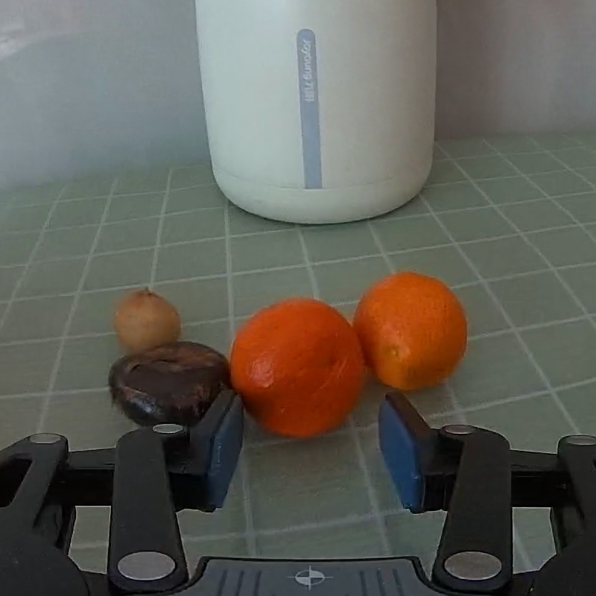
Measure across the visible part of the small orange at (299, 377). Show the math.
True span ≈ 4.0 cm
Edge pixels: (275, 303), (318, 432)
Span in the image = √((318 − 275)² + (432 − 303)²) = 136 px
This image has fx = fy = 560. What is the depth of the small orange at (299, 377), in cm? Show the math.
Depth = focal length × true span / span in the image = 560 × 4.0 / 136 = 16.5 cm
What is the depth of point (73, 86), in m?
0.35
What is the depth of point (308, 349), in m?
0.15
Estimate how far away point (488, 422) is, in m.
0.17
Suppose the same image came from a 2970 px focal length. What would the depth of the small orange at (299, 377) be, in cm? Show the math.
Depth = focal length × true span / span in the image = 2970 × 4.0 / 136 = 87.4 cm
